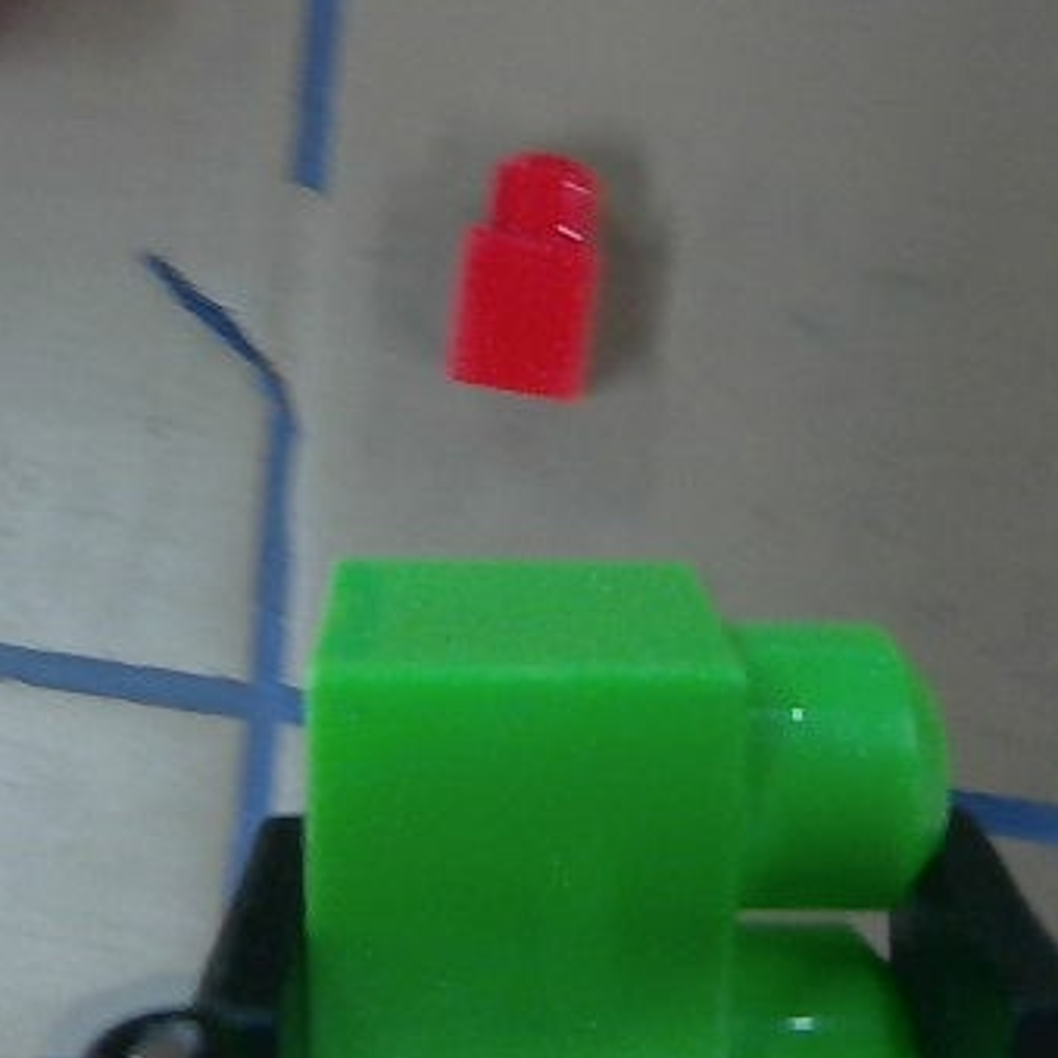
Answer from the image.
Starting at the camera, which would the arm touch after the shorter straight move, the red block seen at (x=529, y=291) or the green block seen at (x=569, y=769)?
the green block
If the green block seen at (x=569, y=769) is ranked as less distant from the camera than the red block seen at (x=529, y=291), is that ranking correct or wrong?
correct
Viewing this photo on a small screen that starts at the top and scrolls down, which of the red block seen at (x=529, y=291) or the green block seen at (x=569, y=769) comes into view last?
the green block
